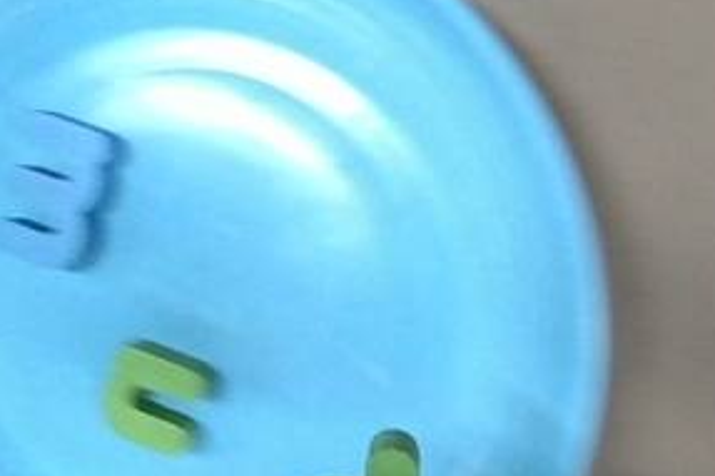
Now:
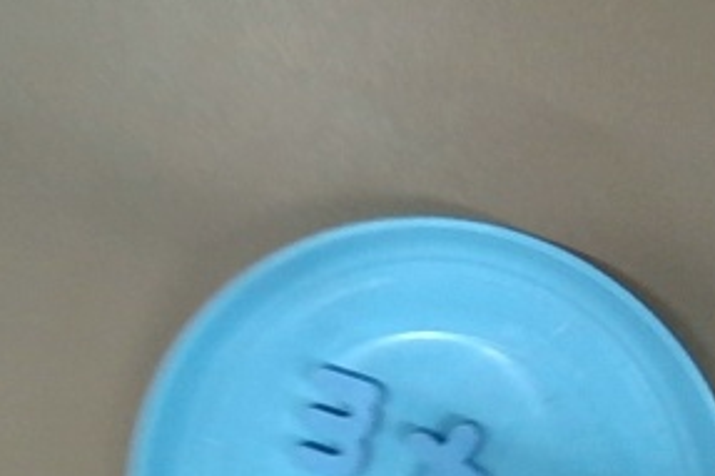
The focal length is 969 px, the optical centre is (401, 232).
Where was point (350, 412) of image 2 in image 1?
[70, 175]
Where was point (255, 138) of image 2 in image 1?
out of view
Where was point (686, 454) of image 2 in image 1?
[524, 245]
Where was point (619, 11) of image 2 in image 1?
out of view
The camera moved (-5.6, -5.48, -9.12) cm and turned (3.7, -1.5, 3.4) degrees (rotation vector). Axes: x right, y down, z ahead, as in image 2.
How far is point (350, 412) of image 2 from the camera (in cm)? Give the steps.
Same point in image 1: (70, 175)
Lens distortion: small
Without the rotation = (70, 175) rotated by (-3.7, 1.5, -3.4) degrees = (97, 257)
Shift in x = 97 - 350 = -253 px
Pixels from centre = 97 - 401 = -304 px
Depth = (focal length * move right - pixels from centre * move ahead) / shift = (969 * (-5.6) - (-304) * (-9.12)) / (-253) = (-5426.4 - 2772.48) / (-253) = -8198.88 / (-253) = 32.4 cm
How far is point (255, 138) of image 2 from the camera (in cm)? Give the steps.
Same point in image 1: out of view, so can't triangulate
Depth by eye ~ 33.3 cm
